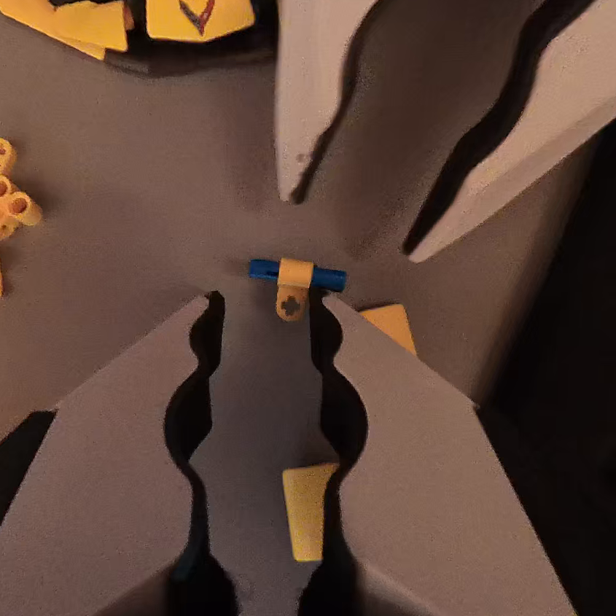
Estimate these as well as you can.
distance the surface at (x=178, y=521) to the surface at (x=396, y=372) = 4.7 centimetres
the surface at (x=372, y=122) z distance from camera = 17.9 centimetres
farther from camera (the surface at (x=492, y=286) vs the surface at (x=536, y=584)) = The surface at (x=492, y=286)
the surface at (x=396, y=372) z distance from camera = 10.4 centimetres
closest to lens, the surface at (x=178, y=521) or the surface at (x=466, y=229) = The surface at (x=178, y=521)
